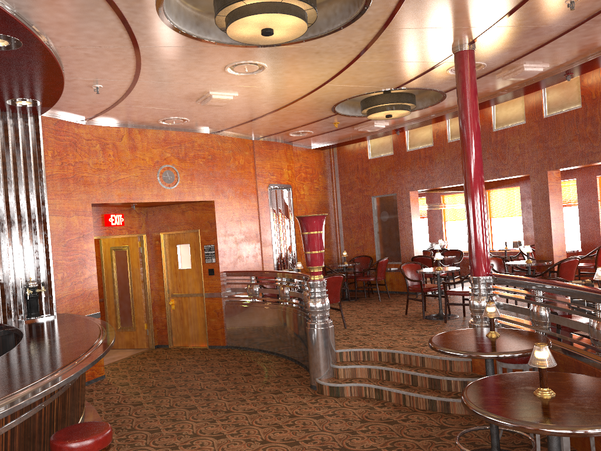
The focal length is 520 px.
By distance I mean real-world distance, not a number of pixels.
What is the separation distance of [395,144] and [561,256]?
156 inches

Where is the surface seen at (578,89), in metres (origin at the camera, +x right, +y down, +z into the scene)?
(3.85, -1.98, 7.21)

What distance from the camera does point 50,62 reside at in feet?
15.4

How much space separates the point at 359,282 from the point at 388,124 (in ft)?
12.3

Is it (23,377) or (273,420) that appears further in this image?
(273,420)

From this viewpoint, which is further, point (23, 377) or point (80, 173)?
point (80, 173)

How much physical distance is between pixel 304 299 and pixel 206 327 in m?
2.53

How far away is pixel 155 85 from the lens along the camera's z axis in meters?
5.86

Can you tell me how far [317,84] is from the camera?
634 cm

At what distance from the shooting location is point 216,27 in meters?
4.65

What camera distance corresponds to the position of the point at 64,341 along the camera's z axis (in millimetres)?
4548

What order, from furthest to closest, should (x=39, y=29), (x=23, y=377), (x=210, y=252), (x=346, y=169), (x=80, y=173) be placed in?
(x=346, y=169) > (x=210, y=252) > (x=80, y=173) > (x=39, y=29) > (x=23, y=377)

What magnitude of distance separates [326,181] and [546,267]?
16.6 ft

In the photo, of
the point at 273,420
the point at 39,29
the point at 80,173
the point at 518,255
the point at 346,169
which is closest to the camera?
the point at 39,29

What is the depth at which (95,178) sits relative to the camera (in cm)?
733

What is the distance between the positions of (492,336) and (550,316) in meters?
0.89

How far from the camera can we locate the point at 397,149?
10.5m

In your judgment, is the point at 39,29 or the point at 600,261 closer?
the point at 39,29

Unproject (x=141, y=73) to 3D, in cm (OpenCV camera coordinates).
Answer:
(-166, -165, 541)

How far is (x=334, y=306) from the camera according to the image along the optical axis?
9.58 metres

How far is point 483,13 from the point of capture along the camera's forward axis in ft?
14.7

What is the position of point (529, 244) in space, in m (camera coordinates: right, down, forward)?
(4.96, 0.26, 11.25)

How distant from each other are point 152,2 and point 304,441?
12.4 ft
